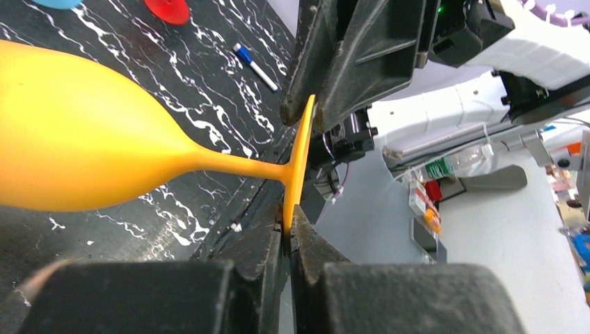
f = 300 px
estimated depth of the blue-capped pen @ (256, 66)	22.0 in.
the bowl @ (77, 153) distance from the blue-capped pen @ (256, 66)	18.6 in.
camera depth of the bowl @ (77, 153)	4.9 in.
